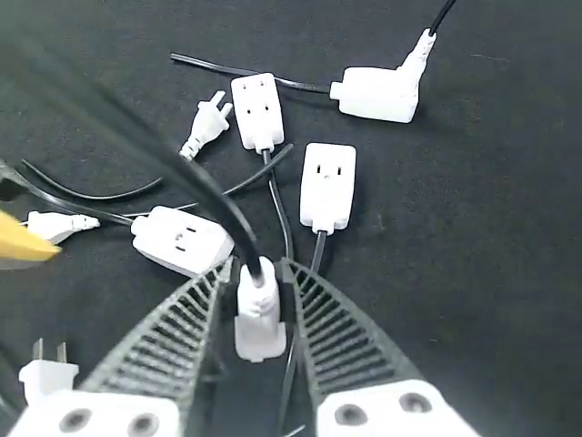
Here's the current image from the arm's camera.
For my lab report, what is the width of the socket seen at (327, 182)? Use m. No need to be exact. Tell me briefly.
The socket seen at (327, 182) is approximately 0.03m in width.

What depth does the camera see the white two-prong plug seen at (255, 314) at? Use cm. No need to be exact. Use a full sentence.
The camera sees the white two-prong plug seen at (255, 314) at a depth of 12cm.

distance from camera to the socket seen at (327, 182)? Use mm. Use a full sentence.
The socket seen at (327, 182) appears at a camera distance of 234mm.

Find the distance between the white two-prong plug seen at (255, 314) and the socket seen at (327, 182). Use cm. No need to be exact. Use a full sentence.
A string stretched from the white two-prong plug seen at (255, 314) to the socket seen at (327, 182) would measure 13cm.

